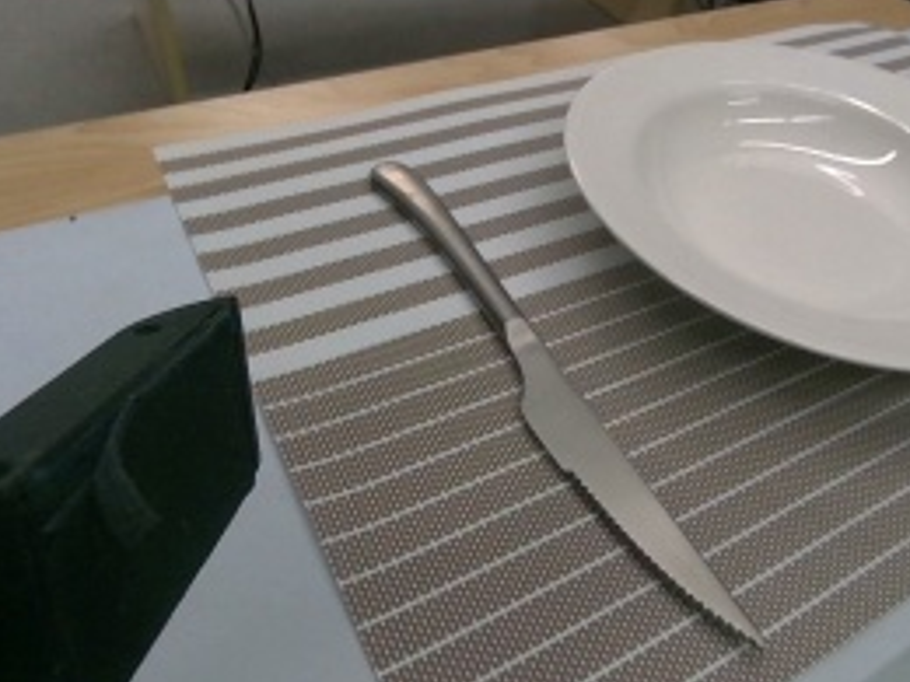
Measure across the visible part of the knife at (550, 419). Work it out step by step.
True size ≈ 1.9 cm
Edges: (533, 432), (578, 399)
Apparent size = √((578 − 533)² + (432 − 399)²) = 56 px
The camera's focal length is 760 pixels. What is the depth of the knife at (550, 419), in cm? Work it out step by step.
Depth = focal length × true size ÷ apparent size = 760 × 1.9 ÷ 56 = 25.8 cm
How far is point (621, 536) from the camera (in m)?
0.22
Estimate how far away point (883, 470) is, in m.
0.25
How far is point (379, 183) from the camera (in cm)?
31.7
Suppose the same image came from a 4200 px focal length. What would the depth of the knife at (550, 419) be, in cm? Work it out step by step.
Depth = focal length × true size ÷ apparent size = 4200 × 1.9 ÷ 56 = 142.5 cm
